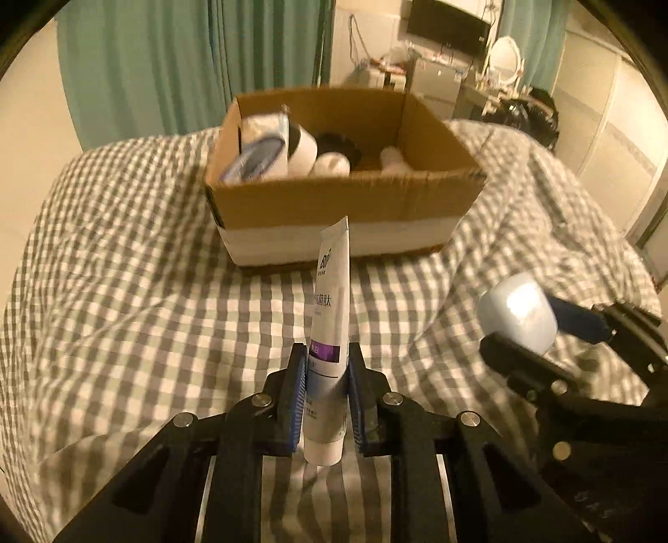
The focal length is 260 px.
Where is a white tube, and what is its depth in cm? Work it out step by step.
Location: (329, 334)
Edge pixels: (309, 339), (349, 342)
Size in the image = √((349 - 309)² + (342 - 339)²) = 40 px
Physical size ≈ 1.7 cm
Distance = focal length · physical size / size in the image = 260 · 1.7 / 40 = 11.1 cm
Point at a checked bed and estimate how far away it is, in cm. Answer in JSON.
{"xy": [125, 293], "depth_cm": 17.6}
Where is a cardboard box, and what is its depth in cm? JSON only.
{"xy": [334, 205], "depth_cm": 17.0}
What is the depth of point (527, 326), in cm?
9.6
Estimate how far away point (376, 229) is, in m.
0.200
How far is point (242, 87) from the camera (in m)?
1.574
